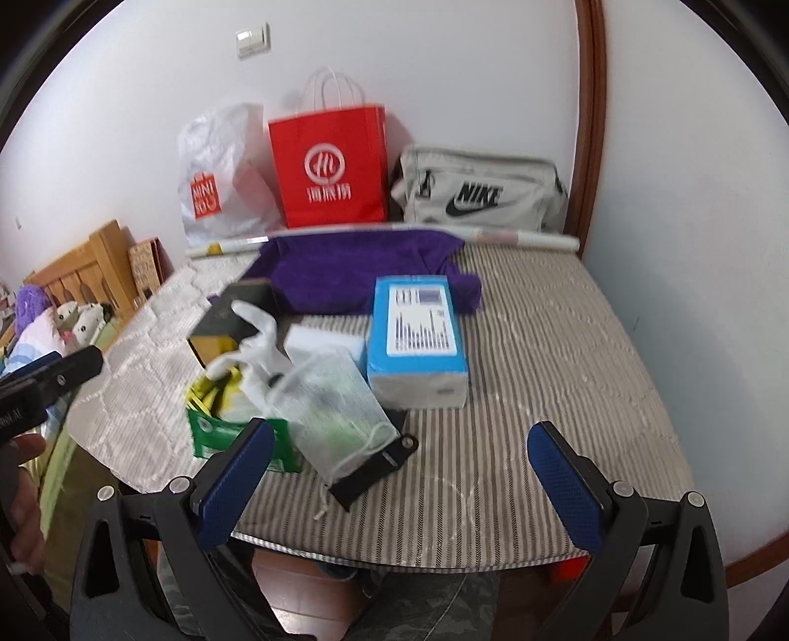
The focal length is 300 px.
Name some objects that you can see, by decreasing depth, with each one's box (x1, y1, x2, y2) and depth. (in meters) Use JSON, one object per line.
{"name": "long white tube", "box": [186, 223, 579, 258], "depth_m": 0.550}
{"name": "gray Nike bag", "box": [392, 145, 567, 232], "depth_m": 0.550}
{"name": "red paper shopping bag", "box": [269, 105, 388, 228], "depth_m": 0.539}
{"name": "white plastic bag", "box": [178, 104, 282, 246], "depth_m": 0.509}
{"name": "purple cloth", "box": [244, 230, 481, 315], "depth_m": 0.493}
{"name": "black cardboard box", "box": [188, 278, 280, 367], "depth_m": 0.301}
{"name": "small white box", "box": [284, 324, 366, 375], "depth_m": 0.290}
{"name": "blue and white box", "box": [367, 276, 469, 409], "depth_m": 0.269}
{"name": "black plastic part", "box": [329, 434, 419, 511], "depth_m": 0.259}
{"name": "white mesh drawstring bag", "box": [267, 349, 399, 486], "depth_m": 0.254}

